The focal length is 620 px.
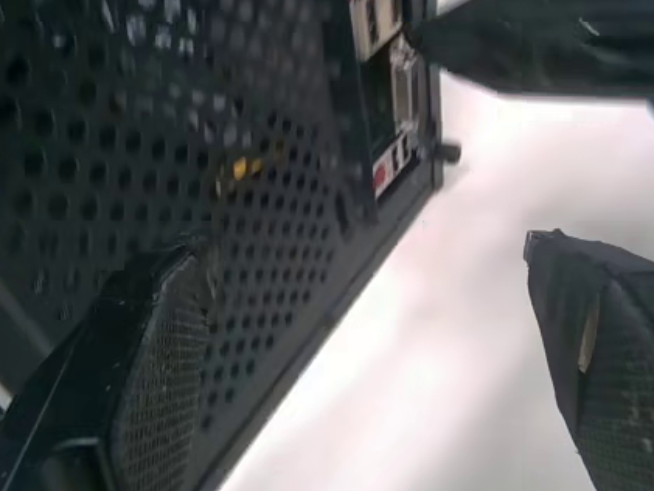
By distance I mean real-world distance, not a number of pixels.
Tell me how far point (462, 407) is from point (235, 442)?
2.98 inches

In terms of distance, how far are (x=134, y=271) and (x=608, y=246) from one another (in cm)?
6.9

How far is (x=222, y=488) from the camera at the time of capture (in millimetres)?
205

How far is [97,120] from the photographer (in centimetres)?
12.3

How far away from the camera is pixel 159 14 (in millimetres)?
129

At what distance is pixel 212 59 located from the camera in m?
0.147

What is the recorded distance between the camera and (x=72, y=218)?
12.5 cm

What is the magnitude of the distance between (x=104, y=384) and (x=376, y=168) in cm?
18.2

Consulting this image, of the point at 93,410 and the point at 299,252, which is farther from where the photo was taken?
the point at 299,252

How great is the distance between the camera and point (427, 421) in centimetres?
20.9

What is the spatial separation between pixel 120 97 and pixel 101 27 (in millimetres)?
15

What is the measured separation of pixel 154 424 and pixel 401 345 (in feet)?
0.552

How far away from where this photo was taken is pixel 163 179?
0.475ft

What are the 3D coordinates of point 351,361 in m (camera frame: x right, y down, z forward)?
(0.009, 0.043, 0.232)

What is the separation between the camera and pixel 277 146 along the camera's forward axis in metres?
0.179

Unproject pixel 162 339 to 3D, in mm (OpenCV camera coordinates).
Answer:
(-20, 12, 77)

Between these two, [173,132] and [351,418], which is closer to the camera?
[173,132]

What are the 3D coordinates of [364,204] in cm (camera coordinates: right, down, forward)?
(1.4, -1.6, 23.3)

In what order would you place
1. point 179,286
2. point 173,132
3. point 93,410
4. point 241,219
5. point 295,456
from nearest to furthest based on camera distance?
point 93,410 < point 179,286 < point 173,132 < point 241,219 < point 295,456

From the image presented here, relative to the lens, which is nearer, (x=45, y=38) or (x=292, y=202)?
(x=45, y=38)

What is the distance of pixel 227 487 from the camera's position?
0.205 m

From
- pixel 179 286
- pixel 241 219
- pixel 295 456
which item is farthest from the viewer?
pixel 295 456

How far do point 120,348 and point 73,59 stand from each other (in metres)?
0.070
